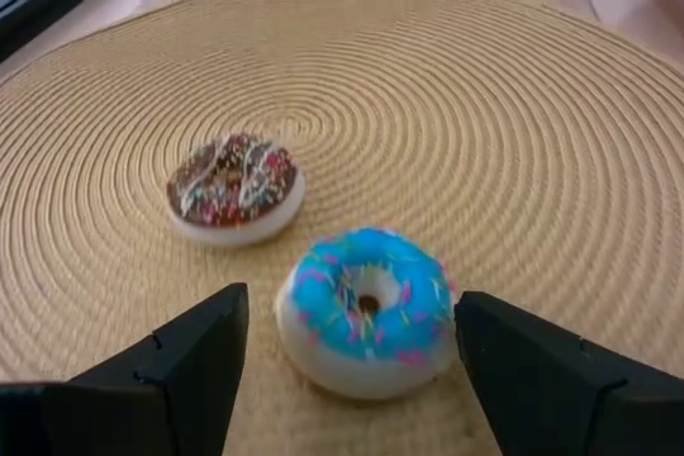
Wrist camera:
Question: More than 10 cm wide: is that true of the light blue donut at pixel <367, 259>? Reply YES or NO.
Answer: NO

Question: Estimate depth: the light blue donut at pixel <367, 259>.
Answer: 11.8 cm or so.

